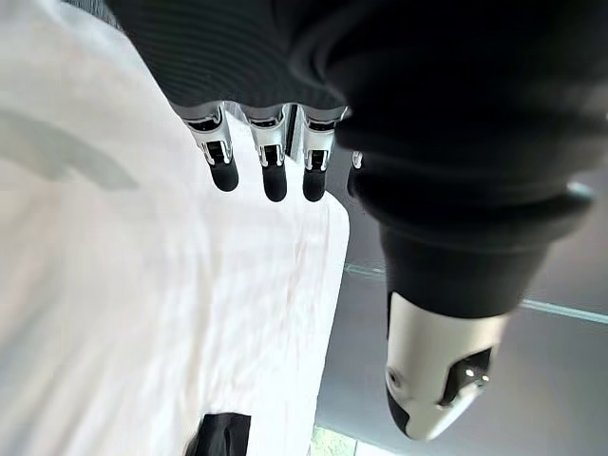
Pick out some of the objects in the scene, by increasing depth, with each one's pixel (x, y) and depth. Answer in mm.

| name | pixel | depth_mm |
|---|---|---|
| black fabric item | [198, 52] | 74 |
| white bed sheet | [141, 298] | 253 |
| black fabric item | [224, 434] | 378 |

